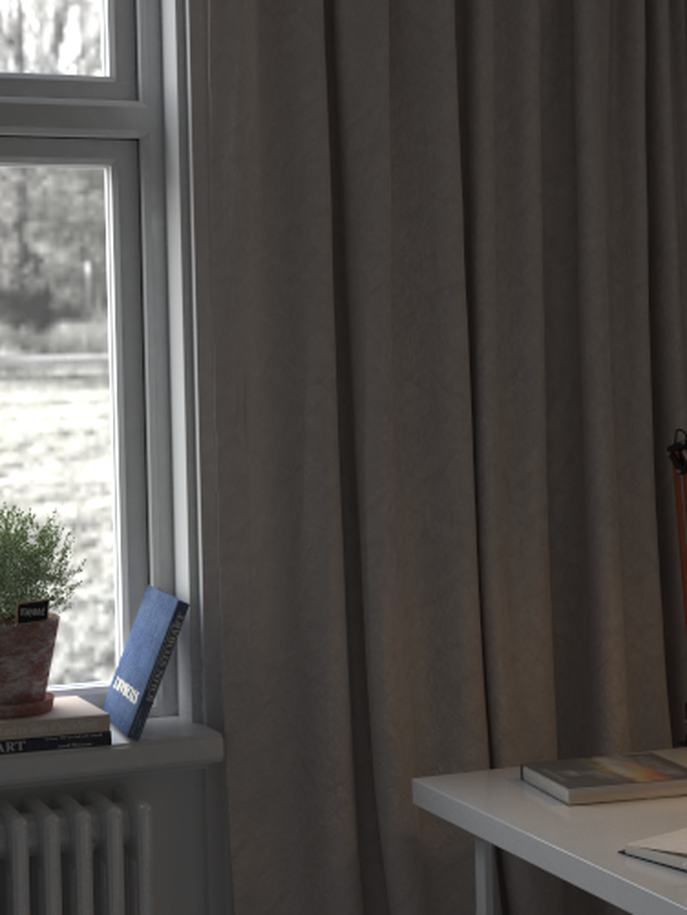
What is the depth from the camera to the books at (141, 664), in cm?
250.8
